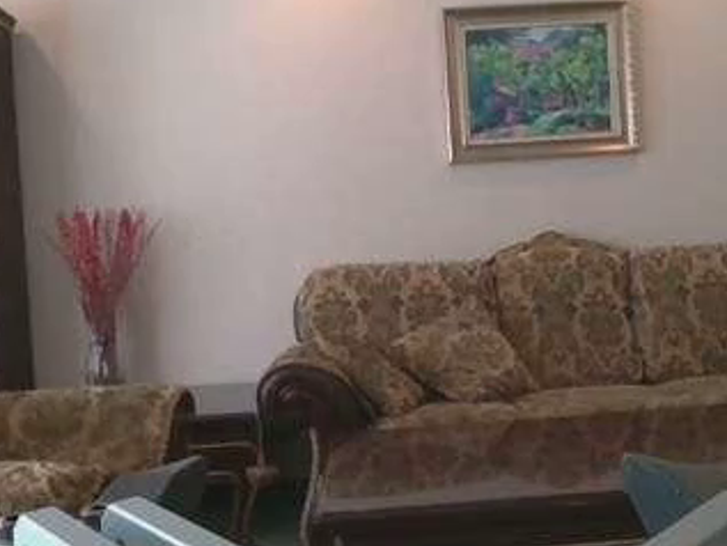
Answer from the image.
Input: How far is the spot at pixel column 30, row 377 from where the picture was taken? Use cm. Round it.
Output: About 365 centimetres from the camera.
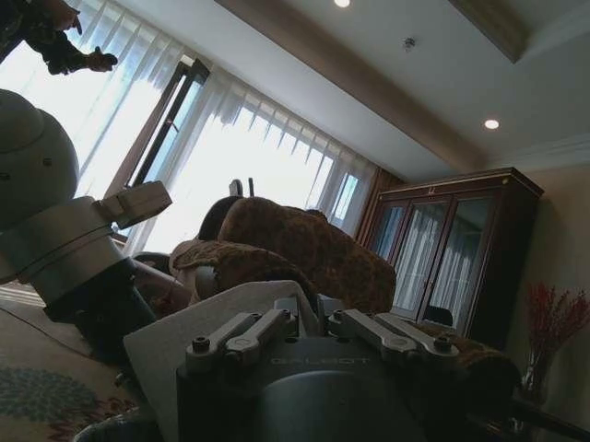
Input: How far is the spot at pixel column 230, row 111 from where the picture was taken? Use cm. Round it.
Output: About 352 centimetres from the camera.
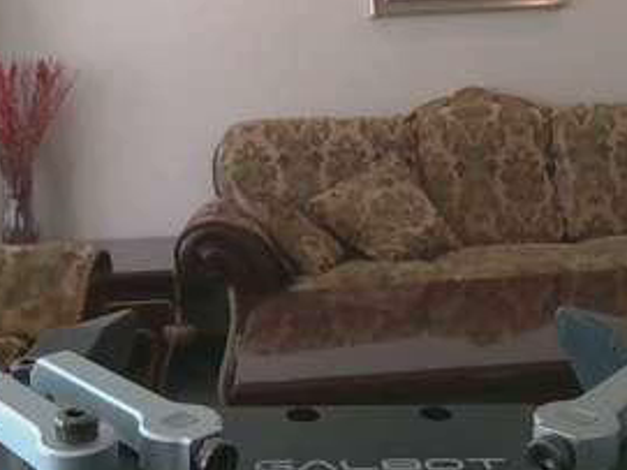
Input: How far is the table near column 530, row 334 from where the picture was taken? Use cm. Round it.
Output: About 192 centimetres from the camera.
